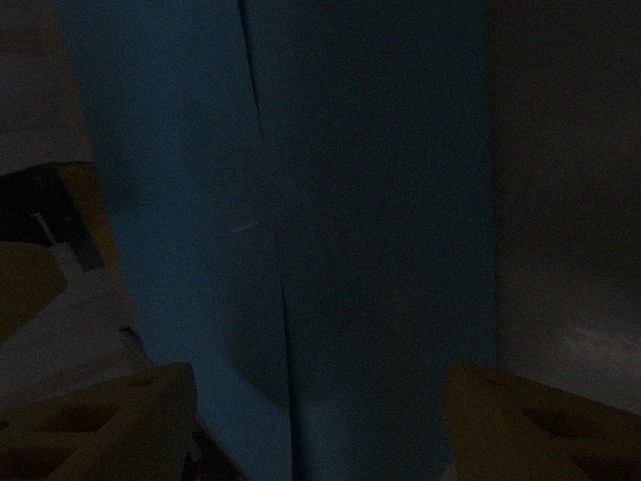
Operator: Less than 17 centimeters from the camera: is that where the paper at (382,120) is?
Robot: Yes.
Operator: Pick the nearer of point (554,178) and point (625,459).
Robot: point (625,459)
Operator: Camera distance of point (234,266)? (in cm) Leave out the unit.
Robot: 9.3
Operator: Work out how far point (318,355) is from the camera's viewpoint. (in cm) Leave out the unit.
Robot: 8.1
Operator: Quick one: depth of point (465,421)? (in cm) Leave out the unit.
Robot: 8.4
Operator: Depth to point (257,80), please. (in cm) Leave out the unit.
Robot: 7.1
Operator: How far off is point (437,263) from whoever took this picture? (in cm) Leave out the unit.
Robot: 9.6
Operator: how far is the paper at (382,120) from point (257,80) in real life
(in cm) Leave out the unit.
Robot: 2.5
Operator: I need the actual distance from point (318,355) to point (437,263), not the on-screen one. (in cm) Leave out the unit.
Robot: 3.7
